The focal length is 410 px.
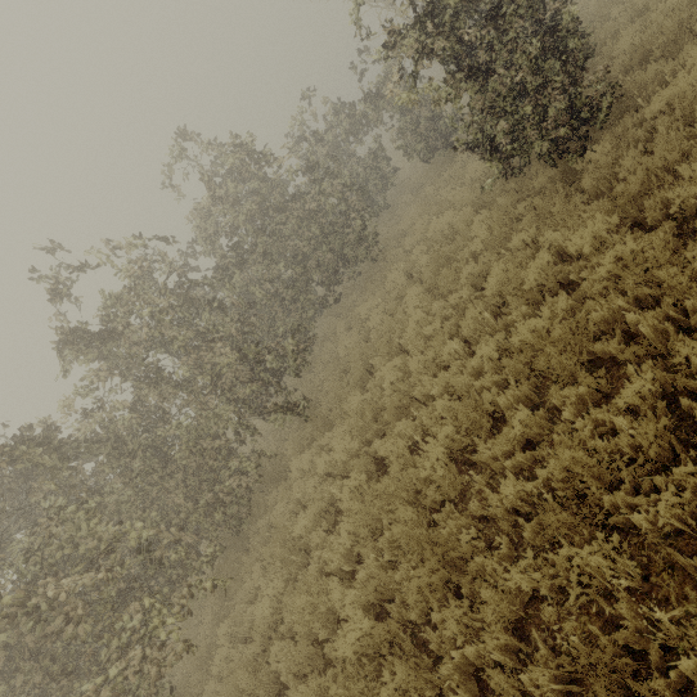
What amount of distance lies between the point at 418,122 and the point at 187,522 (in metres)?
14.5

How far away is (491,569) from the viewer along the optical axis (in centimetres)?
431

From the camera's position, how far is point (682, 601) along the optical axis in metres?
3.09

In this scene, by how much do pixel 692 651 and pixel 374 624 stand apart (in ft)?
10.2

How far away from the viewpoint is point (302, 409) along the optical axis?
10065mm

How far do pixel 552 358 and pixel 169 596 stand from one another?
8.56 metres

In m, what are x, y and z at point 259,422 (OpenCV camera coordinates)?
(-3.27, 2.75, 15.19)

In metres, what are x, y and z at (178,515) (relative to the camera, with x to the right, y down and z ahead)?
(-4.04, 3.98, 9.82)

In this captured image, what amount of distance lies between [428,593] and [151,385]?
7707 millimetres

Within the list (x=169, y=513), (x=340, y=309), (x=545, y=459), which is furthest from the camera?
(x=340, y=309)

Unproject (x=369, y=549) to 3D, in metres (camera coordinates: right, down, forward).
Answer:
(0.32, 2.98, 5.96)

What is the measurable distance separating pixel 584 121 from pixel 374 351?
6191 millimetres

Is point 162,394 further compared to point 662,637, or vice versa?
point 162,394

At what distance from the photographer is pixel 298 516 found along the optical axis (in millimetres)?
8487

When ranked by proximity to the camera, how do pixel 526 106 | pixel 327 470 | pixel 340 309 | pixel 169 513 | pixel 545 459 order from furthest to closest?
pixel 340 309 > pixel 169 513 > pixel 327 470 > pixel 526 106 > pixel 545 459

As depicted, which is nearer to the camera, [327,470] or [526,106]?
[526,106]

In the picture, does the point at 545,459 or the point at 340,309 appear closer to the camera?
the point at 545,459

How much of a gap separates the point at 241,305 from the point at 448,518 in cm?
763

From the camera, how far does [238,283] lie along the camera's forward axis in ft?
40.8

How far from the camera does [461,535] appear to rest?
4746mm

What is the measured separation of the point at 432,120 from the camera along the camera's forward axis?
14172mm

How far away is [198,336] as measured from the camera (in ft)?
36.1

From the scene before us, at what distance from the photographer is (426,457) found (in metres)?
6.29
